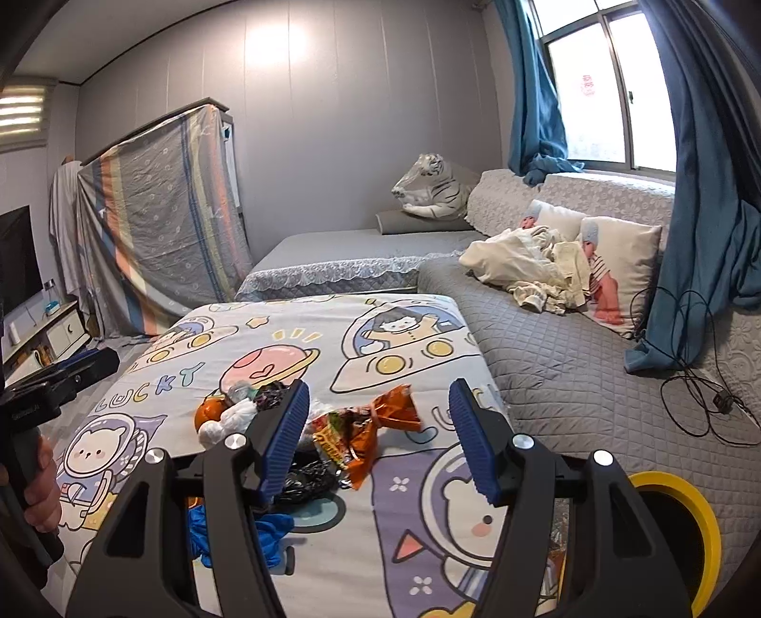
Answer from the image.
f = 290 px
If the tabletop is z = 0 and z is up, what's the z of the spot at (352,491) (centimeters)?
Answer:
0.0 cm.
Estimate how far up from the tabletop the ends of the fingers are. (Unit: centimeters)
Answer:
18.4 cm.
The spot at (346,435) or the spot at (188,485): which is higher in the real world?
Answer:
The spot at (188,485).
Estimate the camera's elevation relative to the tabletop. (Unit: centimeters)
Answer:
27.2 cm.
